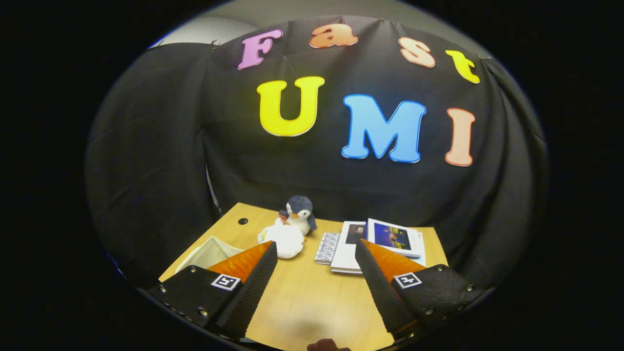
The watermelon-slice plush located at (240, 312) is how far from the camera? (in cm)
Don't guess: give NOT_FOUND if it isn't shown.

NOT_FOUND

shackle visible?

no

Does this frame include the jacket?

no

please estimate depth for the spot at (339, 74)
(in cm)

That's 52.9 centimeters.

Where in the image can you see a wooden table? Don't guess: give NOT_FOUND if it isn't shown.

(302, 292)

